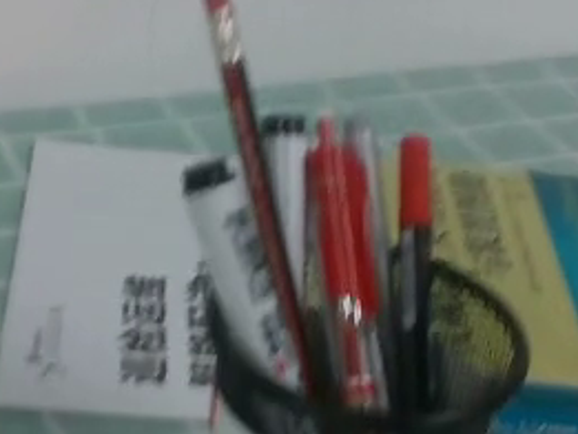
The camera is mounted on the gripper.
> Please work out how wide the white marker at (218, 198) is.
1.5 centimeters
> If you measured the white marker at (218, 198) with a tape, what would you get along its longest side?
6.0 centimeters
